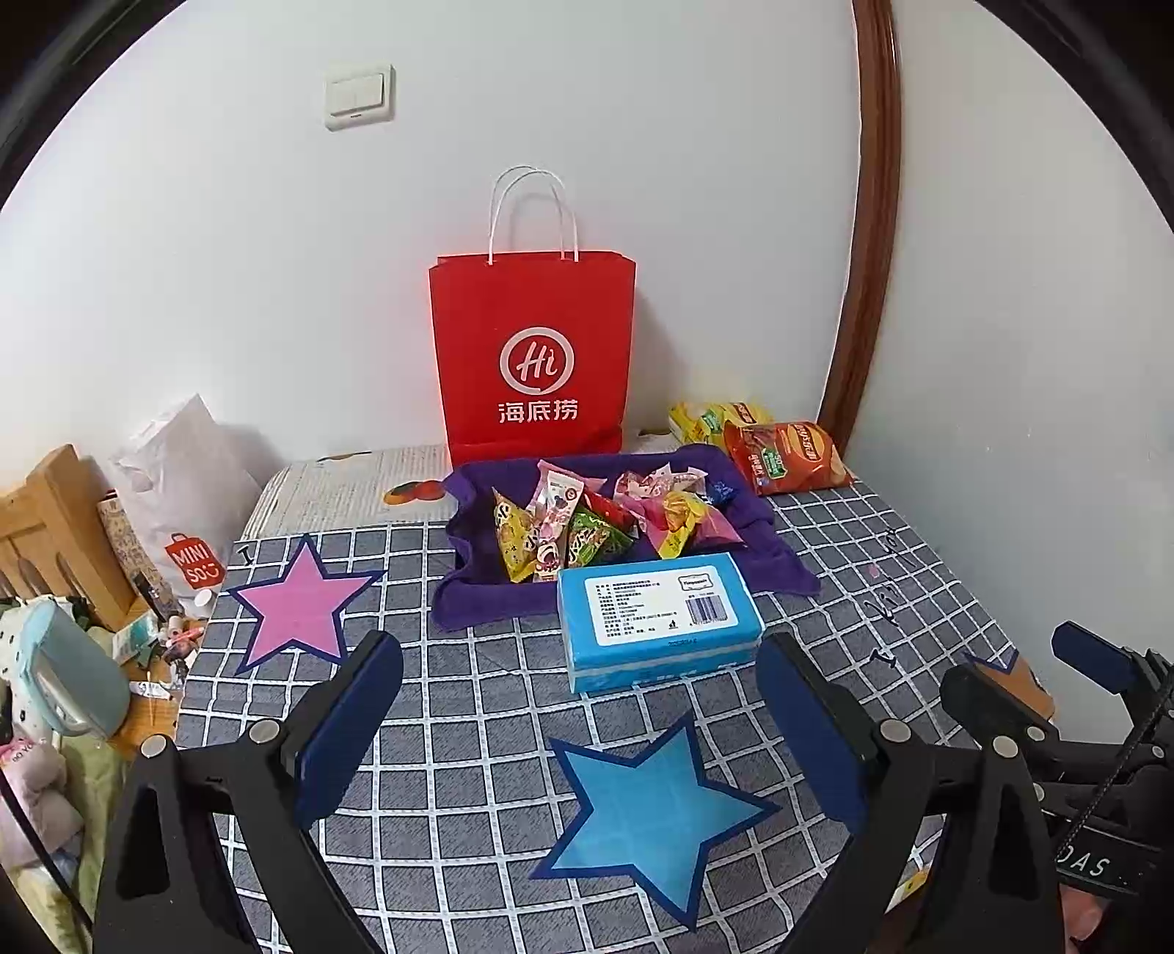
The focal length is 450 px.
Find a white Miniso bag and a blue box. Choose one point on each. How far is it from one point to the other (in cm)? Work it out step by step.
White Miniso bag: at (202, 478), depth: about 44.2 cm
Blue box: at (654, 621), depth: about 33.3 cm
Gap in the image plane: about 57.0 cm
Depth gap = 44.2 - 33.3 = 10.9 cm
Total distance = sqrt(gap in the image plane^2 + depth gap^2) = sqrt(57.0^2 + 10.9^2) = 58.0 cm
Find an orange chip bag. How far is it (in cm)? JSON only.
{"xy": [780, 459], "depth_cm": 55.9}
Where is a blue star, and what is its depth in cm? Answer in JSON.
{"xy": [650, 820], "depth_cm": 25.4}
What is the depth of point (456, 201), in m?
0.45
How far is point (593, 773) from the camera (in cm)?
28.6
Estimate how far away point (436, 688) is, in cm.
33.6
